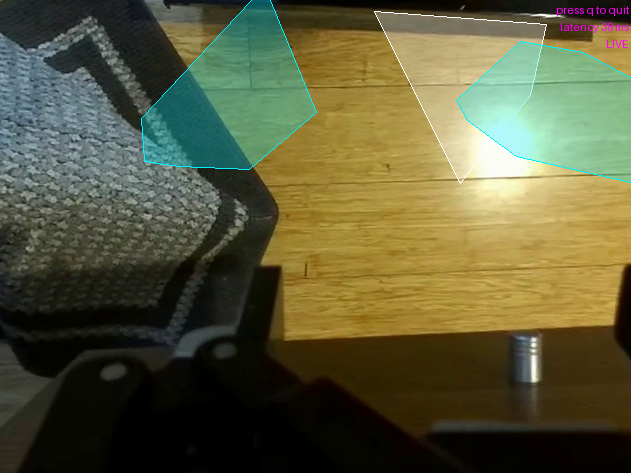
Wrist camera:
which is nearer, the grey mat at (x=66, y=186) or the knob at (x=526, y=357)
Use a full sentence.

Of the grey mat at (x=66, y=186) and the knob at (x=526, y=357), the lower depth value goes to the knob.

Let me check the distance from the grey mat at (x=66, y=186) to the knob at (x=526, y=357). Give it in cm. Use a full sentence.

In the real scene, the grey mat at (x=66, y=186) and the knob at (x=526, y=357) are separated by 64.1 cm, point to point.

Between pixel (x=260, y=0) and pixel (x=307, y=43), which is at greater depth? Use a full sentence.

In terms of distance to the camera, between pixel (x=260, y=0) and pixel (x=307, y=43) the larger belongs to pixel (x=307, y=43).

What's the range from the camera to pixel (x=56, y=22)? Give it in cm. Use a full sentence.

From the viewpoint of this photo, pixel (x=56, y=22) is 86.8 cm away.

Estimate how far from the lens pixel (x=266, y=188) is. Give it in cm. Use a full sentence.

From where the picture was taken, pixel (x=266, y=188) is about 87.4 cm away.

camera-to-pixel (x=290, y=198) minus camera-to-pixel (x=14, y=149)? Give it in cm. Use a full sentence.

Depth-wise, pixel (x=290, y=198) exceeds pixel (x=14, y=149) by 18.4 cm.

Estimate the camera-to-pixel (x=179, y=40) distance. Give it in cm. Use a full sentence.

Pixel (x=179, y=40) lies at roughly 85.2 cm from the camera.

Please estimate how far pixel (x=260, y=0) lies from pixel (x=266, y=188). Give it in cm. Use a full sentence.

The direct distance between pixel (x=260, y=0) and pixel (x=266, y=188) works out to 25.3 cm.

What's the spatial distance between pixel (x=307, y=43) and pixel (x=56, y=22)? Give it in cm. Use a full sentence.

Taking depth into account, pixel (x=307, y=43) and pixel (x=56, y=22) are 35.0 cm apart.

